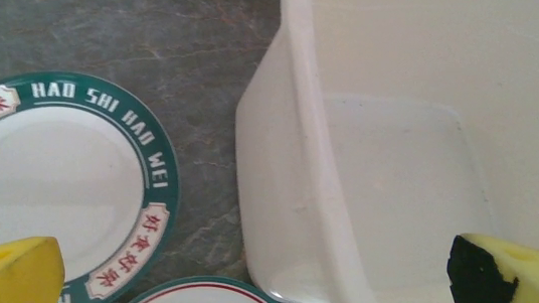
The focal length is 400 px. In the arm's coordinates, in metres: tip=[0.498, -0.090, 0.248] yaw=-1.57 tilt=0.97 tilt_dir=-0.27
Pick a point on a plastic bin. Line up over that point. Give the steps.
Plastic bin: at (405, 113)
Spot straight below the gripper: (141, 289)
Offset right in the image ≈ 0.261 m
Offset up in the image ≈ 0.178 m
Image right, in the arm's axes = (cos(yaw), sin(yaw)) = (cos(-1.57), sin(-1.57)) = (0.001, -1.000)
Image up, in the arm's axes = (-sin(yaw), cos(yaw)) = (1.000, 0.001)
Move = offset right · image right + offset up · image up = 0.261 · (0.001, -1.000) + 0.178 · (1.000, 0.001) = (0.178, -0.261) m
New position = tip + move = (0.498, -0.090) + (0.178, -0.261) = (0.676, -0.351) m
Distance to move = √(0.178² + (-0.261)²) = 0.316 m
Lined up to begin with (within 0.02 m)? 0.316 ≥ 0.02, so no
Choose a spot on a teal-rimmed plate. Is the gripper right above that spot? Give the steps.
Teal-rimmed plate: at (58, 155)
Spot straight below the gripper: (141, 289)
Offset right in the image ≈ -0.073 m
Offset up in the image ≈ 0.092 m
Image right, in the arm's axes = (cos(yaw), sin(yaw)) = (cos(-1.57), sin(-1.57)) = (0.001, -1.000)
Image up, in the arm's axes = (-sin(yaw), cos(yaw)) = (1.000, 0.001)
Move = offset right · image right + offset up · image up = -0.073 · (0.001, -1.000) + 0.092 · (1.000, 0.001) = (0.092, 0.073) m
New position = tip + move = (0.498, -0.090) + (0.092, 0.073) = (0.590, -0.017) m
Distance to move = √(0.092² + 0.073²) = 0.117 m
Lined up (within 0.02 m)? 0.117 ≥ 0.02, so no
